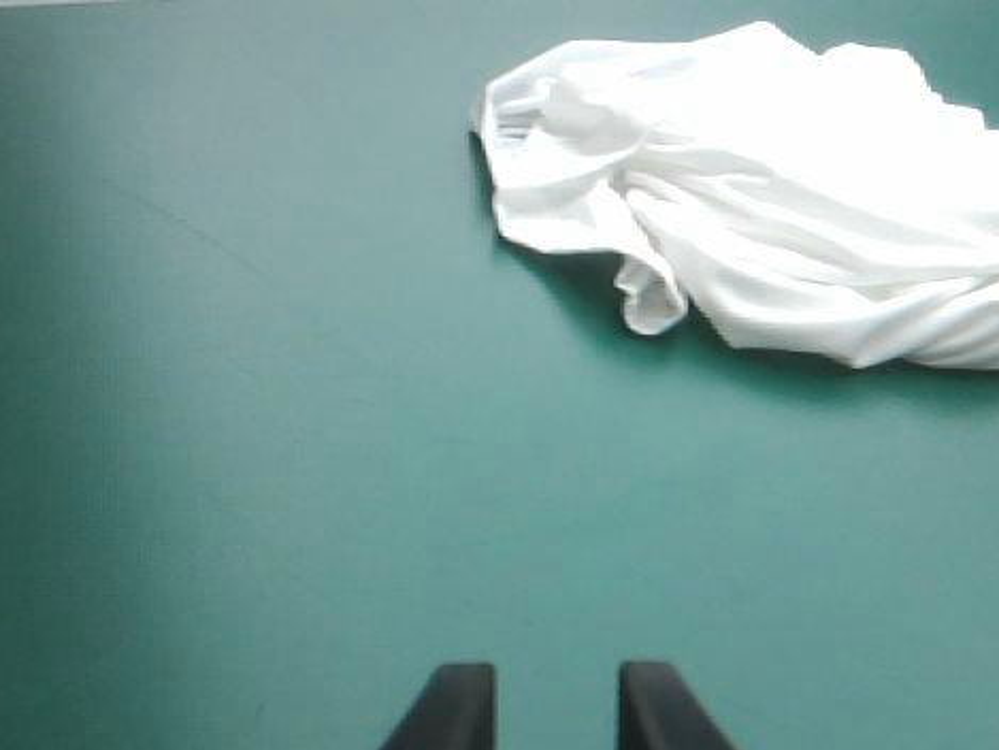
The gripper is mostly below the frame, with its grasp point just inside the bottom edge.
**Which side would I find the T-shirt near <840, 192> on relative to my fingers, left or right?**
right

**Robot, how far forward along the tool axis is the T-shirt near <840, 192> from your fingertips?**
39.5 cm

